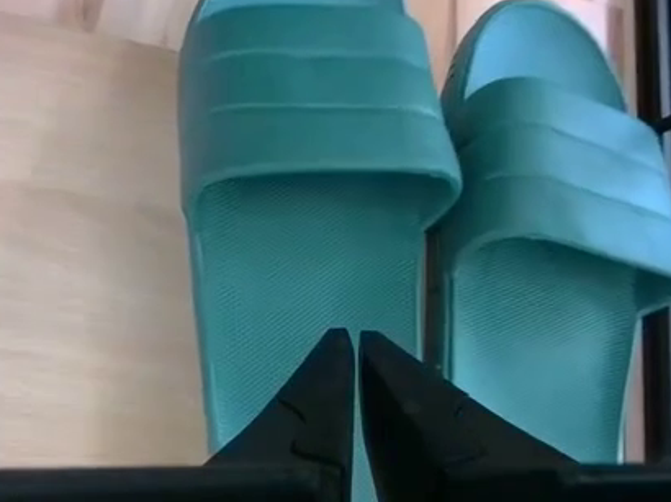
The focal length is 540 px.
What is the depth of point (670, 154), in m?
0.32
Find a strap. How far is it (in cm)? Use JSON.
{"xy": [310, 100], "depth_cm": 19.0}
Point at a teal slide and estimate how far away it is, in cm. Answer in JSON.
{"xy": [568, 239], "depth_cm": 19.1}
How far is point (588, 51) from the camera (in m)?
0.25
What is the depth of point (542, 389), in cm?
22.1
